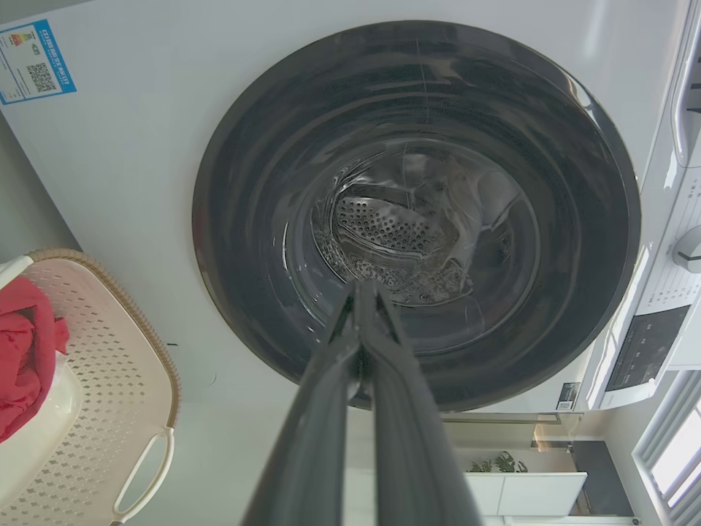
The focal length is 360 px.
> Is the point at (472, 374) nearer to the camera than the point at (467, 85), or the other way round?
I'd say the point at (467, 85).
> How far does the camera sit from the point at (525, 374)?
453 millimeters, roughly.
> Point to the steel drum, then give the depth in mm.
(394, 226), 444 millimeters
